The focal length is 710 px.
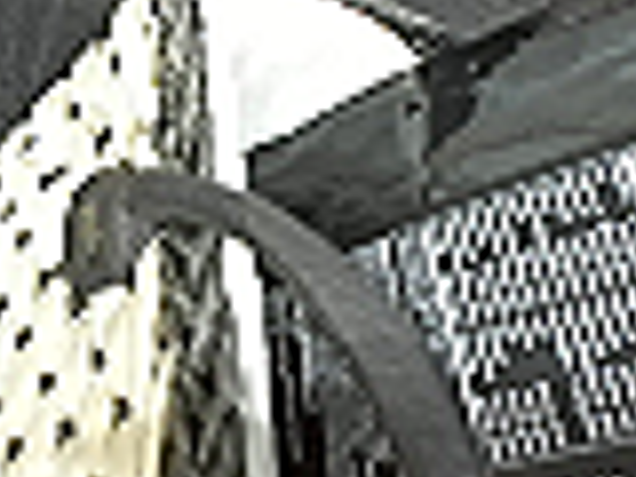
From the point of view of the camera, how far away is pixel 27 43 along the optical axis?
70.5cm

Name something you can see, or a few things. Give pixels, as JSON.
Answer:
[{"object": "basket", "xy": [75, 361]}]

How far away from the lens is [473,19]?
1142 mm

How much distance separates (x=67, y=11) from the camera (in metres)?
0.730

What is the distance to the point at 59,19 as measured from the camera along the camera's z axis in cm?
72.5

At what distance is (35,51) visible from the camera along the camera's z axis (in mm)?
710
